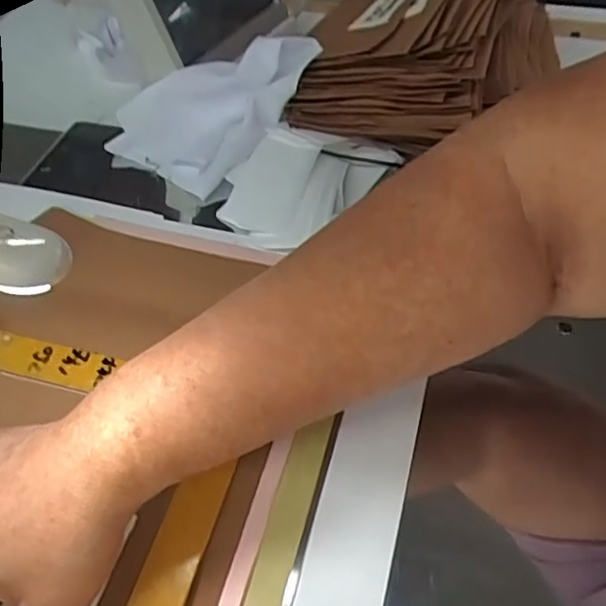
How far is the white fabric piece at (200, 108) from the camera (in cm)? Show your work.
Edge pixels: (307, 36), (165, 179)
Real size ≈ 15.7 cm
Size in pixels = √((307 - 165)² + (179 - 36)²) = 202 px
Focal length ≈ 590 px
Depth = focal length × real size / size in pixels = 590 × 15.7 / 202 = 45.9 cm
